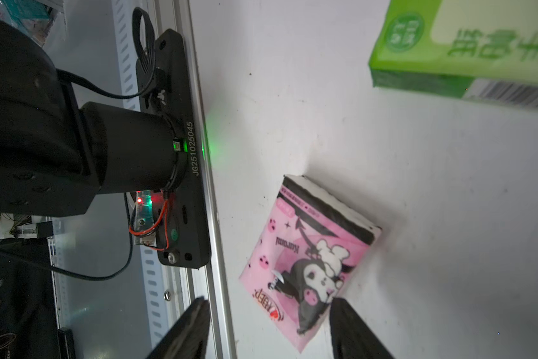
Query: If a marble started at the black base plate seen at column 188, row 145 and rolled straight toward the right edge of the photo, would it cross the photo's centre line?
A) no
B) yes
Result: B
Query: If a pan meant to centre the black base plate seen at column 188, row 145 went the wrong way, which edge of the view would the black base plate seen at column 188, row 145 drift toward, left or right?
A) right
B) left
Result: B
